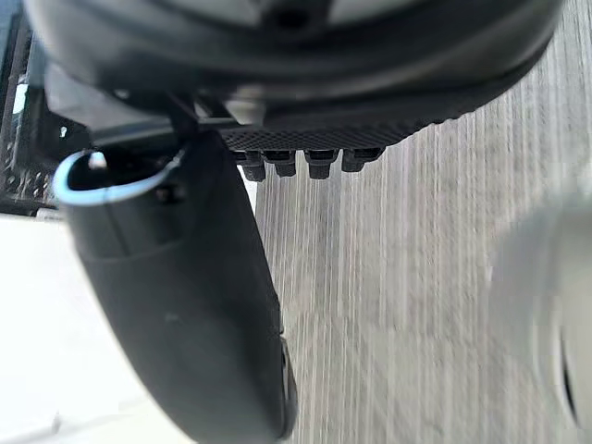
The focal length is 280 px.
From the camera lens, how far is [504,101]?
533 mm

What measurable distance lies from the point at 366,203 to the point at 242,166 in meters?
0.605

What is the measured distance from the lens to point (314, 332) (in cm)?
74.1

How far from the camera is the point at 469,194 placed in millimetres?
553

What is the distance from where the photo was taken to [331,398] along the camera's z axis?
691 mm

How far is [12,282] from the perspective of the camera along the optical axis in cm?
47.9

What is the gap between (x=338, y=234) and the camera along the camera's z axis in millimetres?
728

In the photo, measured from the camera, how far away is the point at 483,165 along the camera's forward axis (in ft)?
1.782

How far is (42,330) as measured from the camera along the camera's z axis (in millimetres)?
508

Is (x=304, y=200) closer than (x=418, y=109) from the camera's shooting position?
No

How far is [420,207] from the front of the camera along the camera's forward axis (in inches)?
23.89

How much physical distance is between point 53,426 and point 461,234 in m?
0.866

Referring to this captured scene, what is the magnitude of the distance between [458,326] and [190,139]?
62.4 cm

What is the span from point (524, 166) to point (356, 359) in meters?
0.532

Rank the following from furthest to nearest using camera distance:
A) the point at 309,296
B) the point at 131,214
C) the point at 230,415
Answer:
1. the point at 309,296
2. the point at 230,415
3. the point at 131,214

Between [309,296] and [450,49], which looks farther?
[309,296]

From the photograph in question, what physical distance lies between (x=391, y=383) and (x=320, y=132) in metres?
0.670

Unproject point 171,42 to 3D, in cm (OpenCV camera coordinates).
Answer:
(-1.9, -2.8, 4.1)

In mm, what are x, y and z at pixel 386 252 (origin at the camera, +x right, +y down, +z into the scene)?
(200, 60, 644)

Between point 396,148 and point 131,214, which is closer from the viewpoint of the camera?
point 131,214

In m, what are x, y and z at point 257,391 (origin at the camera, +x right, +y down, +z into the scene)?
(-0.010, 0.039, 0.066)

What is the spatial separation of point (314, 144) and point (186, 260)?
0.192 feet

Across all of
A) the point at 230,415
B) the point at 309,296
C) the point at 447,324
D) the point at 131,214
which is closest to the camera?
the point at 131,214
